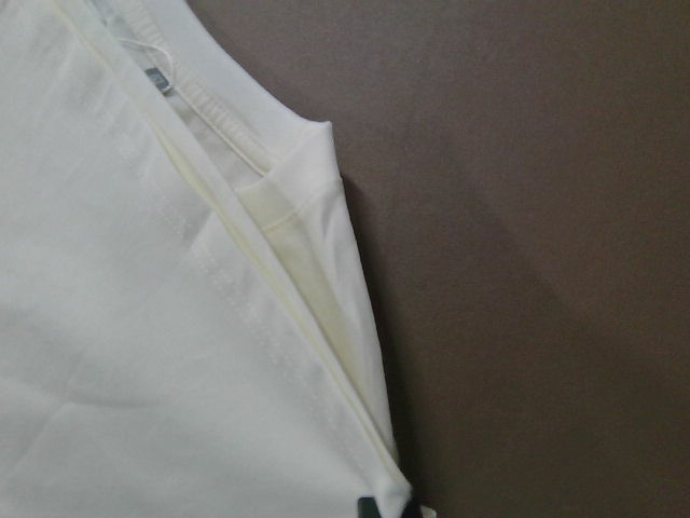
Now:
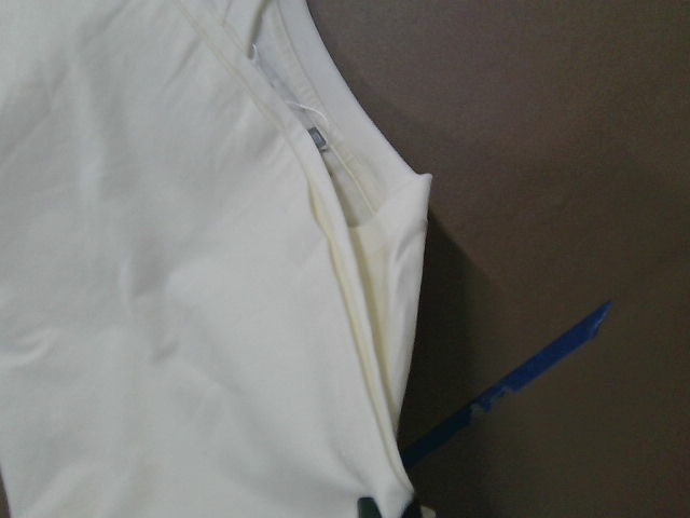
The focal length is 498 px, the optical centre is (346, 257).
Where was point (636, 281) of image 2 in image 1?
out of view
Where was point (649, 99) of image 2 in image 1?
out of view
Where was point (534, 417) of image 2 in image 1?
out of view
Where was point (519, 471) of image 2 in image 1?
out of view
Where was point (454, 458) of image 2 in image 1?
out of view
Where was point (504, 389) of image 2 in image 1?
out of view
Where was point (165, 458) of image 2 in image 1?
out of view
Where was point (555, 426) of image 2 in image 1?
out of view
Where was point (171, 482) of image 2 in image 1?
out of view
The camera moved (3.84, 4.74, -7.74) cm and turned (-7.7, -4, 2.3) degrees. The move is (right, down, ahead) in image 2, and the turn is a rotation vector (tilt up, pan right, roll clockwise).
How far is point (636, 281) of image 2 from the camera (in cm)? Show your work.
Same point in image 1: out of view, so can't triangulate
Depth by eye ≈ 24.7 cm
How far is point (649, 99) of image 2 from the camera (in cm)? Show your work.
Same point in image 1: out of view, so can't triangulate
Depth by eye ≈ 23.9 cm
